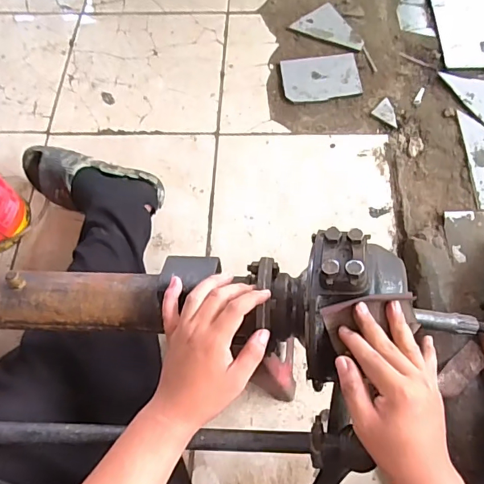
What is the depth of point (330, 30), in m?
1.13
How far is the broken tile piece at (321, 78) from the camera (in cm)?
108.5
